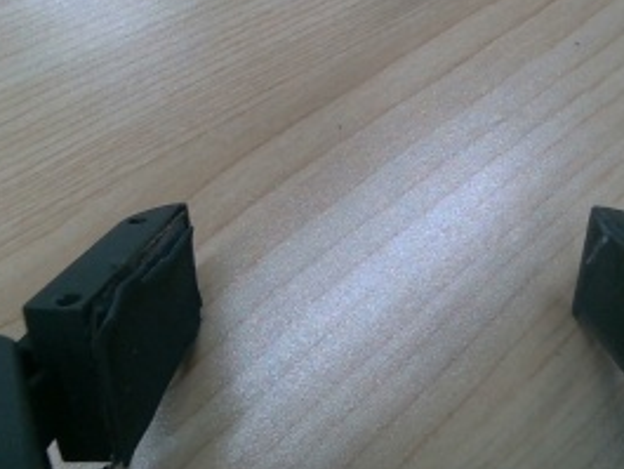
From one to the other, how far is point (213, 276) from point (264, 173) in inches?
1.07

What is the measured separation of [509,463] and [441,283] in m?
0.04

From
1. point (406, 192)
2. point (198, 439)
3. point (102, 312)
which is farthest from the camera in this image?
point (406, 192)

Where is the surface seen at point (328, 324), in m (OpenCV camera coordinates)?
(0.004, 0.018, 0.103)

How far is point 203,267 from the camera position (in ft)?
0.36

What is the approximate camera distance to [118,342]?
70 millimetres

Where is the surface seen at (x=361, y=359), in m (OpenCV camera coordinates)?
(0.010, 0.025, 0.100)

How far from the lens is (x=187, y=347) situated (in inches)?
3.94

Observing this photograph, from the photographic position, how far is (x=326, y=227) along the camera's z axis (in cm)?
11.3

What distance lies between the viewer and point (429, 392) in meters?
0.10

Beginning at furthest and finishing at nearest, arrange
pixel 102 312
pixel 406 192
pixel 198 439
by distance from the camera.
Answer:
pixel 406 192, pixel 198 439, pixel 102 312

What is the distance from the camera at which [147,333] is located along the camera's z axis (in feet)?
0.25

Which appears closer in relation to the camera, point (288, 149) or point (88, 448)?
point (88, 448)

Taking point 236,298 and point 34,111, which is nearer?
point 236,298

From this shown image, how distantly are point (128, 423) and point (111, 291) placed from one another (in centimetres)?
1.9

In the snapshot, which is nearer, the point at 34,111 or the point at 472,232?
the point at 472,232

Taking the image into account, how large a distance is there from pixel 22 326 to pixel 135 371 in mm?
47

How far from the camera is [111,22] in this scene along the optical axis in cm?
14.3

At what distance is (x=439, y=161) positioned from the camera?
0.12 m

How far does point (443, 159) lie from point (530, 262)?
0.103 ft

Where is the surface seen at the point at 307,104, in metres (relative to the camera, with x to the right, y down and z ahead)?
(-0.001, -0.032, 0.128)

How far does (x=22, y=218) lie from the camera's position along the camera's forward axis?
0.12 m

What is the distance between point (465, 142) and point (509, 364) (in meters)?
0.05
